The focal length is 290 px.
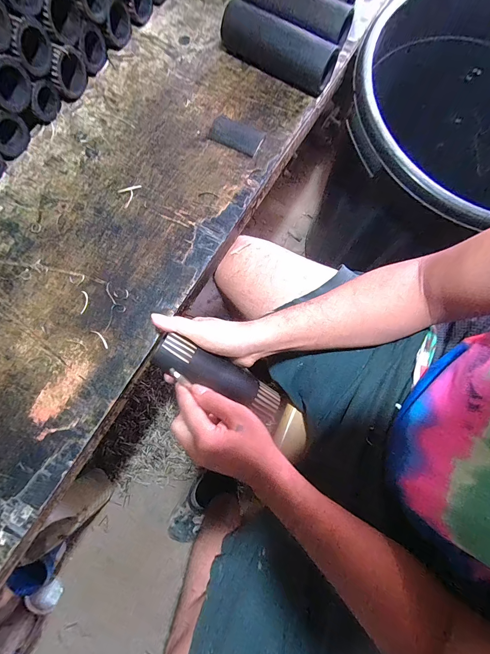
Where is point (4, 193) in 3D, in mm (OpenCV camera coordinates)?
(-348, -191, 431)

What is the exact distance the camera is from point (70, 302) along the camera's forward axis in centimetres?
39.2

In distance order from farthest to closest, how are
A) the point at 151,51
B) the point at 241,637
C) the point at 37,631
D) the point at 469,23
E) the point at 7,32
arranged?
the point at 37,631, the point at 469,23, the point at 151,51, the point at 7,32, the point at 241,637

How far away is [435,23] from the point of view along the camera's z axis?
2.004 ft

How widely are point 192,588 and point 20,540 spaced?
0.927 feet

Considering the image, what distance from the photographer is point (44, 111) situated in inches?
17.76

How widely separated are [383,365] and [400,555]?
0.710 ft

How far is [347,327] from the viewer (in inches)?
14.67

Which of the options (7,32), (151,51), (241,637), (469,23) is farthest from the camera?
(469,23)

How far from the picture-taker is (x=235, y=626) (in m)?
0.346

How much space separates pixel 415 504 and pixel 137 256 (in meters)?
0.434

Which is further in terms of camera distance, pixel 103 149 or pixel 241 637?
pixel 103 149

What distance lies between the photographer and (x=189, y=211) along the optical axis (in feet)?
1.437

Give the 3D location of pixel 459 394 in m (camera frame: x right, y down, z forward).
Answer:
(0.217, 0.070, 0.300)

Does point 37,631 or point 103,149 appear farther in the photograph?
point 37,631

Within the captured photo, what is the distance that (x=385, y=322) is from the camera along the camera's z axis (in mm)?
370

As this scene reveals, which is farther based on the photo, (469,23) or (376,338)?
(469,23)

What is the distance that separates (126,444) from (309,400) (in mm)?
608

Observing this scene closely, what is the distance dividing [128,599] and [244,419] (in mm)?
840

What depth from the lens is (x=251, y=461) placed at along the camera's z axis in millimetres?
292

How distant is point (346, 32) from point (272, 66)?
125 mm

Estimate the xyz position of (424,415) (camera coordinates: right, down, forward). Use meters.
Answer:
(0.200, 0.101, 0.329)

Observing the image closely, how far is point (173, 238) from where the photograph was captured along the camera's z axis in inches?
16.75
